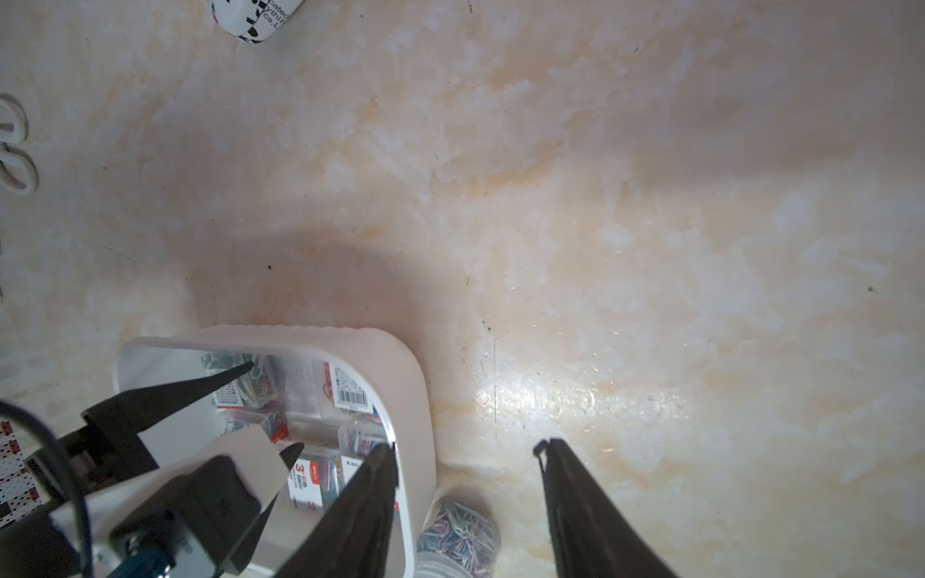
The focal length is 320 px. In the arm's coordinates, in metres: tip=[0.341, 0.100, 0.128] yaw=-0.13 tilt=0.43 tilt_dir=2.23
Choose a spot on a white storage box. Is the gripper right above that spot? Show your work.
White storage box: at (168, 366)
Going straight down, the gripper lands at: (526, 339)
Error right in the picture ≈ -0.287 m
Error up in the picture ≈ -0.041 m
Picture right, in the arm's axes = (cos(yaw), sin(yaw)) = (cos(-0.13), sin(-0.13)) = (0.992, -0.130)
Picture up, in the arm's axes = (-sin(yaw), cos(yaw)) = (0.130, 0.992)
Move = error right · picture right + error up · picture up = -0.287 · (0.992, -0.130) + (-0.041) · (0.130, 0.992) = (-0.290, -0.003) m
Goal = tip + move = (0.341, 0.100) + (-0.290, -0.003) = (0.051, 0.097) m
Length of the move = √((-0.290)² + (-0.003)²) = 0.290 m
Lined up (within 0.02 m)? 0.290 ≥ 0.02, so no
